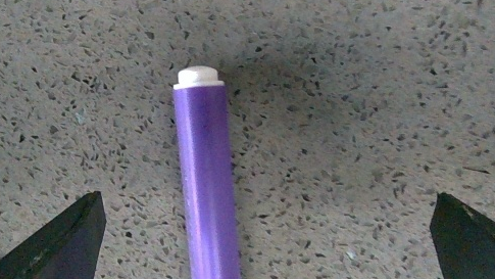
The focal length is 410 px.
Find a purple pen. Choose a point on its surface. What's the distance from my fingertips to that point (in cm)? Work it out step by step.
Where the fingertips would meet: pixel (261, 209), depth ≈ 10.2 cm
Purple pen: pixel (199, 92), depth ≈ 11.8 cm
Forward = object depth - fingertip depth = 11.8 - 10.2 = 1.6 cm
Right of the fingertips ≈ -1.6 cm
Down from the fingertips ≈ -3.0 cm
Distance = sqrt(forward^2 + right^2 + down^2) = sqrt(1.6^2 + (-1.6)^2 + (-3.0)^2) = 3.8 cm
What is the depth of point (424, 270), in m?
0.131
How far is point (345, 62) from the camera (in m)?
0.130
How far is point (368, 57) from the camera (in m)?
0.130
